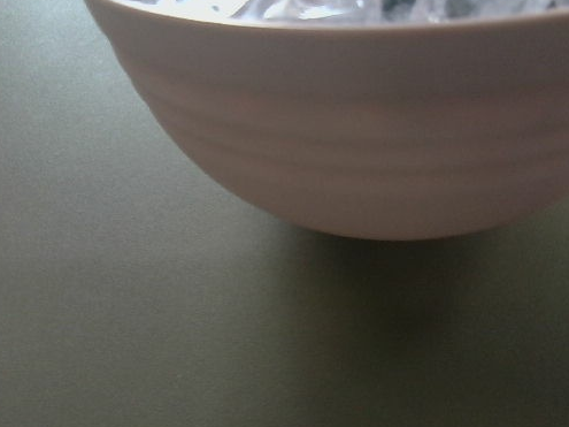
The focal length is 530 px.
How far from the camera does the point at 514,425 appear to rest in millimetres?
175

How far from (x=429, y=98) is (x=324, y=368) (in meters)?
0.120

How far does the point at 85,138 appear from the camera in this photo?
10.64 inches

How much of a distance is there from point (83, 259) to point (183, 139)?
0.108 metres

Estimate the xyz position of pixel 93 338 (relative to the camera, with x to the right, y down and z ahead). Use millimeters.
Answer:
(-73, 48, 207)

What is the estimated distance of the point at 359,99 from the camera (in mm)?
103

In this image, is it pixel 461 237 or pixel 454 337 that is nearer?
pixel 454 337

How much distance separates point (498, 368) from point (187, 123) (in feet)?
0.447

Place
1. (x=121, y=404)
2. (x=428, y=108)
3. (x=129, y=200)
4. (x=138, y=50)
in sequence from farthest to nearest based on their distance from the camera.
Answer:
(x=129, y=200) > (x=121, y=404) > (x=138, y=50) > (x=428, y=108)

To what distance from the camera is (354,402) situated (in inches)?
7.24

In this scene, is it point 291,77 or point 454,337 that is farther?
point 454,337

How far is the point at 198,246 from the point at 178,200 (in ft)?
0.090

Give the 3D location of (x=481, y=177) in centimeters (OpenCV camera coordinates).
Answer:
(4.5, -0.8, 12.0)

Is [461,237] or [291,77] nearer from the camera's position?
[291,77]

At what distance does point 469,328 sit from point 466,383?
2.1 cm

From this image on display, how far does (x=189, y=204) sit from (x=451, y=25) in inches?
6.63

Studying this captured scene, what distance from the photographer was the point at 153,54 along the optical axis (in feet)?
0.391

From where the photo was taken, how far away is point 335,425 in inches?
7.09

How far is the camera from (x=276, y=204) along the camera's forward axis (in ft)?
0.479

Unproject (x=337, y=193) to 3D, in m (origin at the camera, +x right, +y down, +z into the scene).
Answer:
(0.013, -0.005, 0.130)

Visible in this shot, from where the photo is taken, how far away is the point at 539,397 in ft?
0.588

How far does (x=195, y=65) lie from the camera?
11.2 centimetres

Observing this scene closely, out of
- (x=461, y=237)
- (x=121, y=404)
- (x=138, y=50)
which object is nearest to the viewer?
(x=138, y=50)
